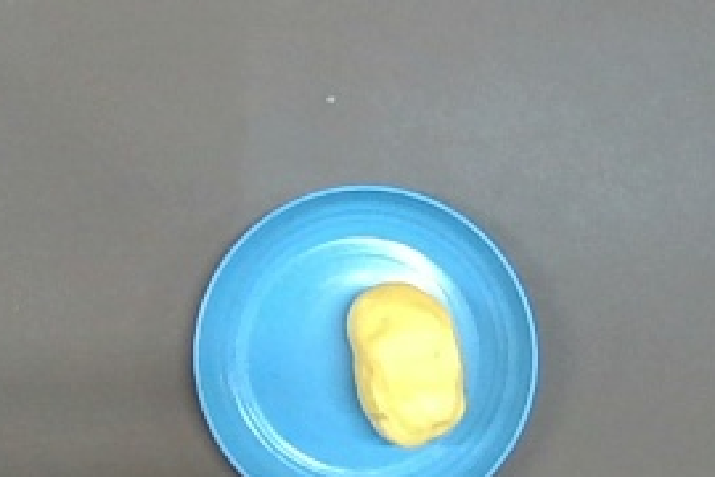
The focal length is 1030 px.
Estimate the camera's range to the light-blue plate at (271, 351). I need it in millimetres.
The camera is 615 millimetres from the light-blue plate at (271, 351).
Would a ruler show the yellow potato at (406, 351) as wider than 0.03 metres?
yes
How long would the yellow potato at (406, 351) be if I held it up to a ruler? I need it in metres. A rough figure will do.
Somewhere around 0.09 metres.
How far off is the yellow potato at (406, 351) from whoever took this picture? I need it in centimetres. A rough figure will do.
That's 56 centimetres.
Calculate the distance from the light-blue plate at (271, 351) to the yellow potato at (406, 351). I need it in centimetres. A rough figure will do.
9 centimetres
